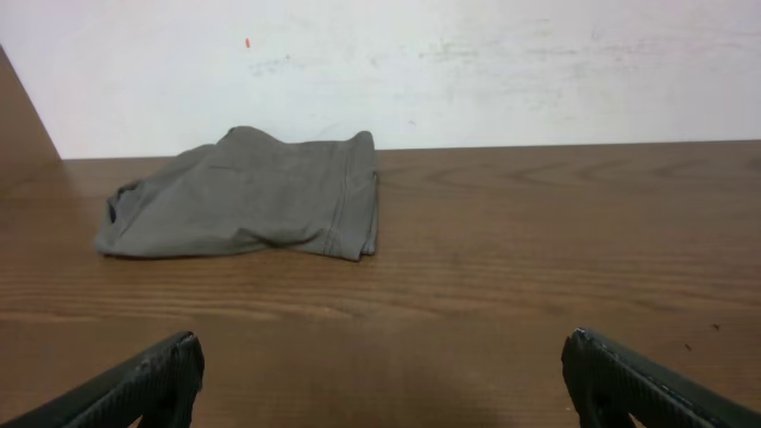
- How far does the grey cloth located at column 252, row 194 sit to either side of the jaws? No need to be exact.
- Left by 0.15 meters.
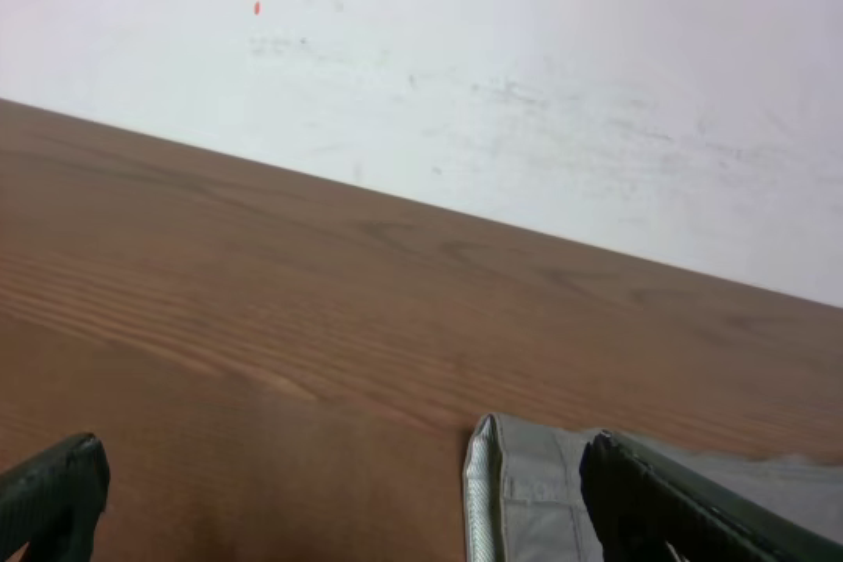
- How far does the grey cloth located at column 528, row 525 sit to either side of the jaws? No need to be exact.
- Right by 0.10 meters.
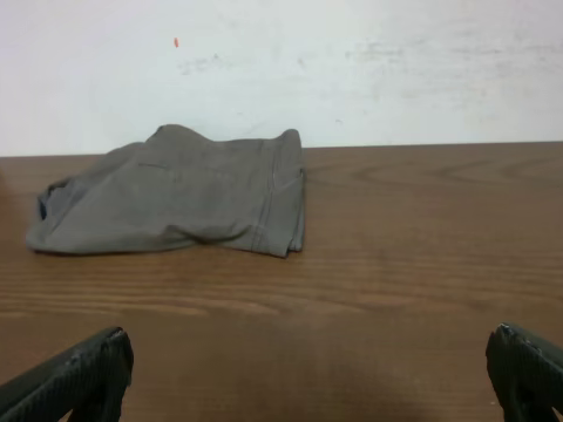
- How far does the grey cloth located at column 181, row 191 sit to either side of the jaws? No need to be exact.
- Left by 0.15 meters.
